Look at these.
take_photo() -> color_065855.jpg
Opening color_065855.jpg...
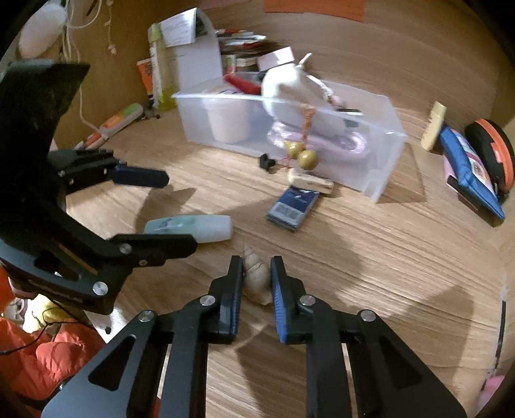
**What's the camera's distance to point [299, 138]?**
17.6 cm.

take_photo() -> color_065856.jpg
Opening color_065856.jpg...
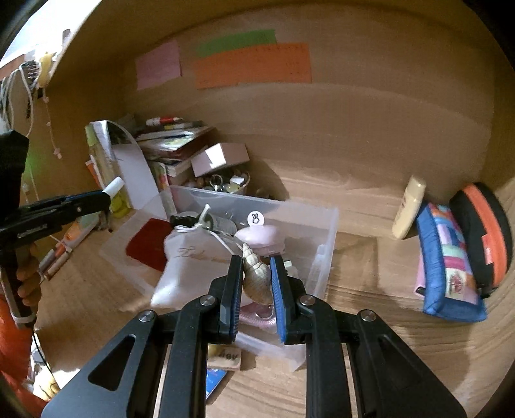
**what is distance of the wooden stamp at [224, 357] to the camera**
15.2 cm.

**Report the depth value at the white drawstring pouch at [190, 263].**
14.7 cm.

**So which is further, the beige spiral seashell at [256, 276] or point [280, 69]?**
Point [280, 69].

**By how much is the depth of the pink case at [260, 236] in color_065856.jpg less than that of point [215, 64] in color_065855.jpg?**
7.4 cm.

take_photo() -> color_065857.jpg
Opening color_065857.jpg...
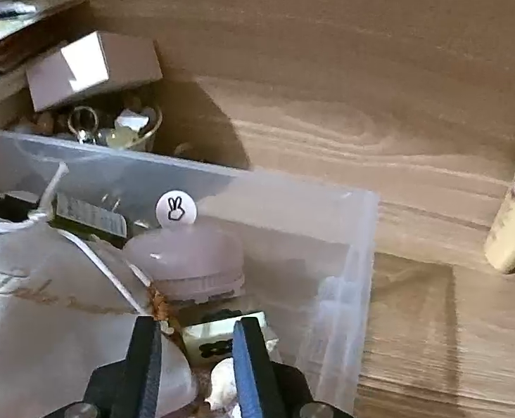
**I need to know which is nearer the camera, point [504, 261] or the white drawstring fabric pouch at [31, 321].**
The white drawstring fabric pouch at [31, 321].

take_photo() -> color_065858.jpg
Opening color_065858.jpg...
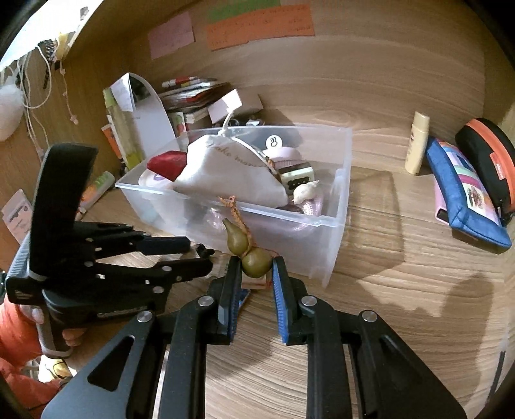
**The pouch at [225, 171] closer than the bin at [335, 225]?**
No.

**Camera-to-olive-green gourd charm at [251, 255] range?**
11.2 cm.

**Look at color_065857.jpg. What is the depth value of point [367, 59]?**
27.8 cm.

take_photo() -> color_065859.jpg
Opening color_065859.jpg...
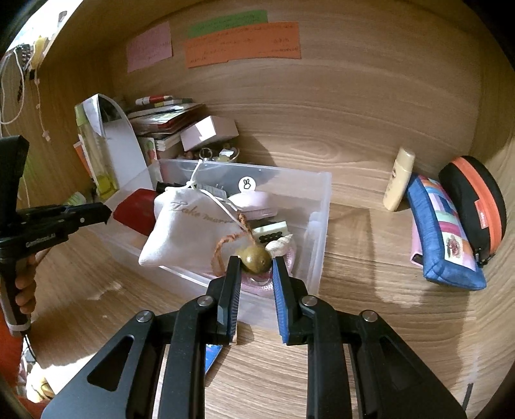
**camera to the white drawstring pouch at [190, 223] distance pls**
14.4 cm.

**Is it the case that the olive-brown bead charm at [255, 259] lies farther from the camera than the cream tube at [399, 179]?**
No.

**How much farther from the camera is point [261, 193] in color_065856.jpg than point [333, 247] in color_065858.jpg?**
24.6 cm.

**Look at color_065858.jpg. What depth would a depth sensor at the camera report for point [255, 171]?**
17.9 cm.

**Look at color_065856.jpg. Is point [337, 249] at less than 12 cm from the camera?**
No.

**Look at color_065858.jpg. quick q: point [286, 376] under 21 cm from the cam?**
Yes.

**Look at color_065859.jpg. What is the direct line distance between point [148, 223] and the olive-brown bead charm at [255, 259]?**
12.1 cm.

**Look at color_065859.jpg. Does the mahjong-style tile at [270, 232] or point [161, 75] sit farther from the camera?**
Point [161, 75].

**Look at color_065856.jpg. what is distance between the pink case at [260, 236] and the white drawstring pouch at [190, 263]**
9.0 cm.

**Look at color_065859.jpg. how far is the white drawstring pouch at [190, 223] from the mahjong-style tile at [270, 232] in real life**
7.6 cm.

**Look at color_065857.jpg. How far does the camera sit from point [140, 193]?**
23.6 cm.

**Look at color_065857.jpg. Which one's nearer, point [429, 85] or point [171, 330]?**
Point [171, 330].

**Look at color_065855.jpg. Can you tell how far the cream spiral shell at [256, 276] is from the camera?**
10.7 cm.

